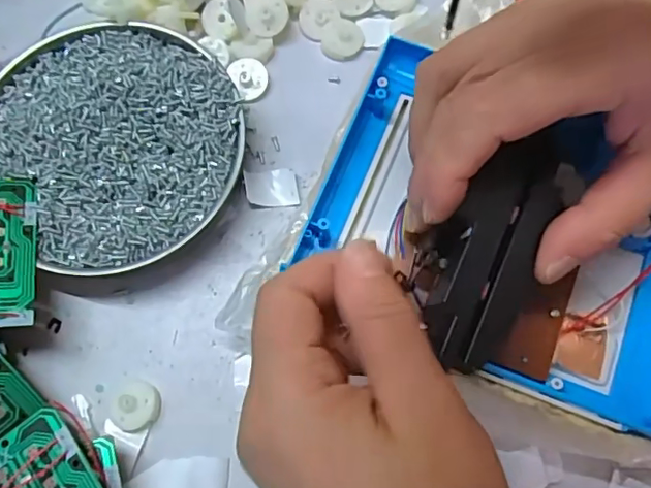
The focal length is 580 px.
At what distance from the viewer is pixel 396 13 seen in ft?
1.084

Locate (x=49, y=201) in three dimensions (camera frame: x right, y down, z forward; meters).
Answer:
(-0.131, -0.020, 0.272)

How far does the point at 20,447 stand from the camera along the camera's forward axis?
0.742 ft

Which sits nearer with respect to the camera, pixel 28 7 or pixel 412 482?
pixel 412 482

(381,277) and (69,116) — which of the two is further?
(69,116)

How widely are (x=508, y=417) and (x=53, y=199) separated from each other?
22.5 cm

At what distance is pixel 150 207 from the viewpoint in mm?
278

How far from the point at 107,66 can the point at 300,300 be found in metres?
0.183

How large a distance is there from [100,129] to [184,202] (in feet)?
0.182

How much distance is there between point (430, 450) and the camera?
6.03 inches

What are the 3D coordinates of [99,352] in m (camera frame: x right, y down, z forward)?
(-0.108, 0.052, 0.274)

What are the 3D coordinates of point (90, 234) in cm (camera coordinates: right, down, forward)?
(-11.0, -0.4, 26.9)

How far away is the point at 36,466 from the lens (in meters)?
0.221

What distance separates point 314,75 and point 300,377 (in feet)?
0.676

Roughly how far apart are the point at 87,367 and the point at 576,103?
0.766ft

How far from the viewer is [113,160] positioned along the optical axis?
0.282m

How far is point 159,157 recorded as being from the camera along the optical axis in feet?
0.933

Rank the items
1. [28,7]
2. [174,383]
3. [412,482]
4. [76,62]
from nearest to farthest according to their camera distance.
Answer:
[412,482] → [174,383] → [76,62] → [28,7]

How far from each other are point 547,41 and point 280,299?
4.58 inches

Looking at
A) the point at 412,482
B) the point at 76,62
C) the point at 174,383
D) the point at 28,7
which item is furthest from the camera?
the point at 28,7

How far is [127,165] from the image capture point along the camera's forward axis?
0.925 ft

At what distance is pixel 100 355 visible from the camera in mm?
273

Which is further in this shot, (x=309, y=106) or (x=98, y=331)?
(x=309, y=106)
